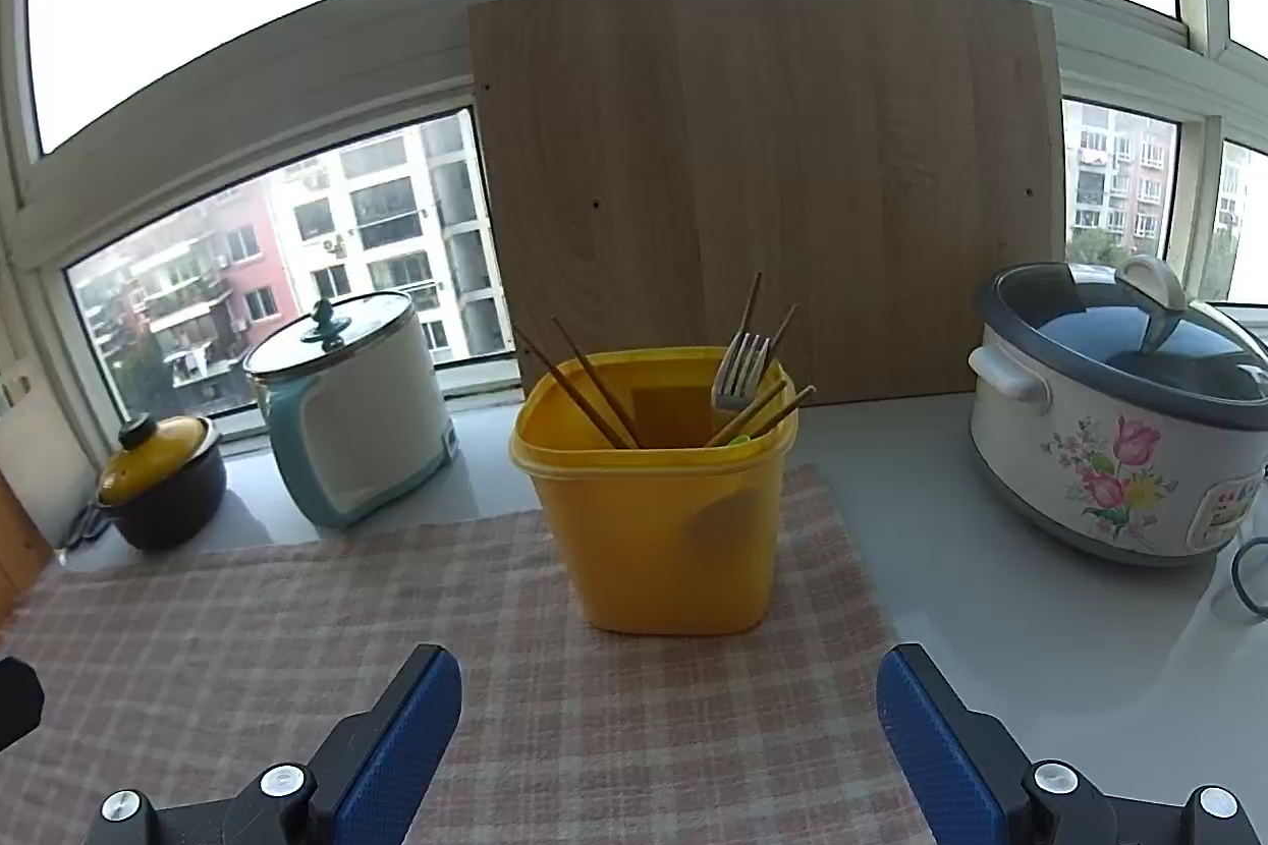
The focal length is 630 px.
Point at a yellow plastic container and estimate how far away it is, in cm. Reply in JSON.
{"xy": [667, 538], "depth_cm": 31.7}
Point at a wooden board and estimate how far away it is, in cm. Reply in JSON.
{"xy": [860, 138], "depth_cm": 47.1}
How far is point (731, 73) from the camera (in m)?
0.443
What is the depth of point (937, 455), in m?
0.507
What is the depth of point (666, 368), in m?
0.379
